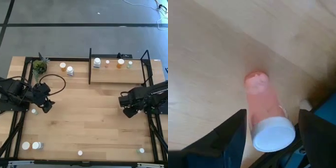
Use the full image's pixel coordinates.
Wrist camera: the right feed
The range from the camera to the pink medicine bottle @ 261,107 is 11 cm.
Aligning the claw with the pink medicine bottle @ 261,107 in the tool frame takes 1 cm to the left and 1 cm up.
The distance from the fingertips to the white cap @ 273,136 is 2 cm.
